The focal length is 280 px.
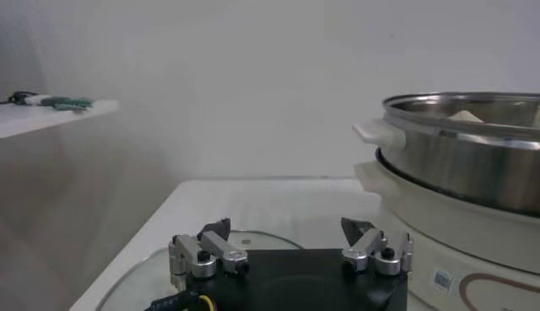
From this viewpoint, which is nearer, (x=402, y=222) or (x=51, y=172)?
(x=402, y=222)

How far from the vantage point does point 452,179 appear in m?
0.257

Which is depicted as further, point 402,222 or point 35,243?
point 35,243

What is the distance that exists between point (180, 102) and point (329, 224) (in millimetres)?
431

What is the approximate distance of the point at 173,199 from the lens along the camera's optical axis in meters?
0.594

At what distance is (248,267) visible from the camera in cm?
15.6

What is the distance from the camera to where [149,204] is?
0.735m

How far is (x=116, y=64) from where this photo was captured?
0.627 metres

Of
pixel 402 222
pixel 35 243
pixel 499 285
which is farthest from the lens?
pixel 35 243

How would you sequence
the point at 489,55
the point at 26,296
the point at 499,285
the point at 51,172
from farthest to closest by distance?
the point at 26,296, the point at 51,172, the point at 489,55, the point at 499,285

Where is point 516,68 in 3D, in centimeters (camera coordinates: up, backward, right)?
(19.5, -59.5, 53.0)

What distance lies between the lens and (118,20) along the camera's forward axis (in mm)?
596

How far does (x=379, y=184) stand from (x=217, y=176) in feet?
1.505

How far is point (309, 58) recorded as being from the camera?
604 mm

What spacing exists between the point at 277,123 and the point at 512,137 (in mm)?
476

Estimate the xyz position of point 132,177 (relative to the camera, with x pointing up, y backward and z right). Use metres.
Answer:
(-0.049, -0.713, -0.361)

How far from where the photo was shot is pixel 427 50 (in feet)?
1.928

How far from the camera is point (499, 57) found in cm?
58.9

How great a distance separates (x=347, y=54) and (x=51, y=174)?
2.615 ft

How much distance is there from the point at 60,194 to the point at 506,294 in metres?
0.922

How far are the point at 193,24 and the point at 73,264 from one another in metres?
0.766

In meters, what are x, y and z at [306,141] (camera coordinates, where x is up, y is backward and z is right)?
(0.040, -0.665, 0.081)

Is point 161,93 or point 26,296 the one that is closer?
point 161,93
